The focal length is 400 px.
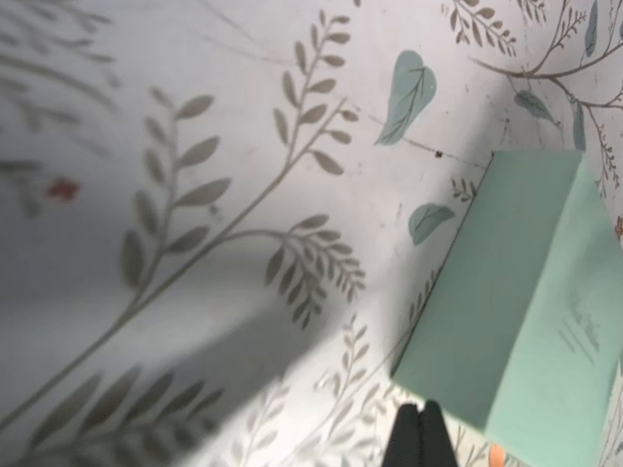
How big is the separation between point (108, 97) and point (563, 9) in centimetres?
19.1

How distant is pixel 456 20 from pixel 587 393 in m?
0.135

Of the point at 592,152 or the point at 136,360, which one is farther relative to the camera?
the point at 592,152

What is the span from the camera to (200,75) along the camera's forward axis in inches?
3.55

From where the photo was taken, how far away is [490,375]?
0.106 m

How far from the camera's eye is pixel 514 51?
146 mm

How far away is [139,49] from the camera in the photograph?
8.4 centimetres

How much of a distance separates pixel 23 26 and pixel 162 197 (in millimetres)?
33

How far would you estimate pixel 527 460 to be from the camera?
0.112m

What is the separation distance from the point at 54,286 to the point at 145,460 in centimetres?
3.8

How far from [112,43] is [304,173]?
4.5 centimetres

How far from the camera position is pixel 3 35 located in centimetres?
7.6

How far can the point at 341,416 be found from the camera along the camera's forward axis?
0.121m

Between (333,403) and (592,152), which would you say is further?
(592,152)

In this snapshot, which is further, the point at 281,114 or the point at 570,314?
the point at 570,314

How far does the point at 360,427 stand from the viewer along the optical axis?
0.413 feet

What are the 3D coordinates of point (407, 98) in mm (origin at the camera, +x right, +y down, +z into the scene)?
(30, -39, 119)

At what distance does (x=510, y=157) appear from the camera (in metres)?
0.138

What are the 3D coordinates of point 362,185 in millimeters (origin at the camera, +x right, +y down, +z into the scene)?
(15, -13, 115)

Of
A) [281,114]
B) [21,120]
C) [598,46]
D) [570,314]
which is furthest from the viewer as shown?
[598,46]

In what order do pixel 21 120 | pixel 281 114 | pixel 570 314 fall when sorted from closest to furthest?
pixel 21 120 → pixel 281 114 → pixel 570 314

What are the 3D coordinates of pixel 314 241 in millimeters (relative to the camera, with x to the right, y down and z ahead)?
(2, 2, 109)

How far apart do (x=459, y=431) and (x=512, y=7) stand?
0.159 meters
